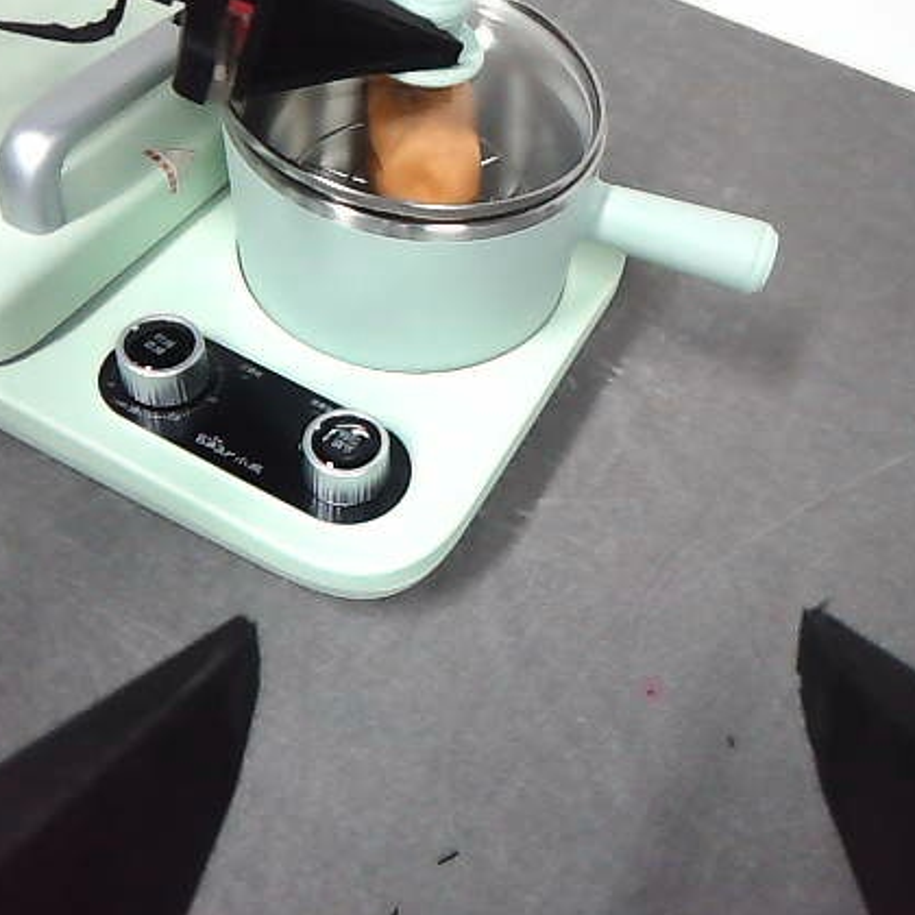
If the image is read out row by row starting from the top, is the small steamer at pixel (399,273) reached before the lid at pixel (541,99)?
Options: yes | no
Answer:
no
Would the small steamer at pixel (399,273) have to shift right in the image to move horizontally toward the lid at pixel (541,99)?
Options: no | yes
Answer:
yes
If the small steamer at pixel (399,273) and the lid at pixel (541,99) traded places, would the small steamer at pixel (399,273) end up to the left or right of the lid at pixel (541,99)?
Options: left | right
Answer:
right
